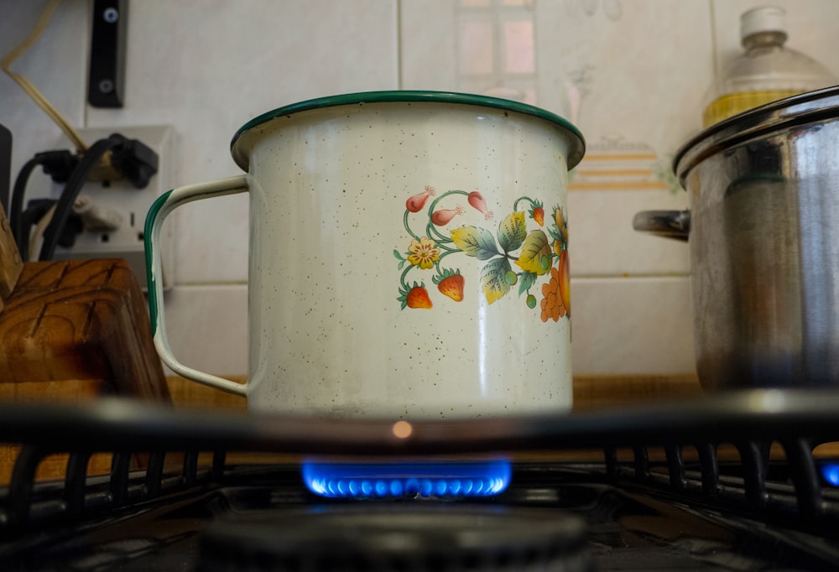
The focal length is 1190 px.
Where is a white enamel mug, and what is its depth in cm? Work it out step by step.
Position in the image: (400, 256)
Opposite edges: (148, 266), (565, 249)
Size in the image = √((565 - 148)² + (266 - 249)²) = 417 px
True size ≈ 15.5 cm
Distance from the camera = focal length · true size / size in the image = 1190 · 15.5 / 417 = 44.2 cm
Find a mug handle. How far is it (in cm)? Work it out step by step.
Position in the image: (157, 273)
Opposite edges: (180, 375), (182, 187)
Size in the image = √((182 - 180)² + (375 - 187)²) = 188 px
True size ≈ 7.6 cm
Distance from the camera = focal length · true size / size in the image = 1190 · 7.6 / 188 = 48.1 cm
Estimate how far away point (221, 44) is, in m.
0.667
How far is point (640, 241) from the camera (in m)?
0.652
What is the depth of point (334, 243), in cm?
44.3
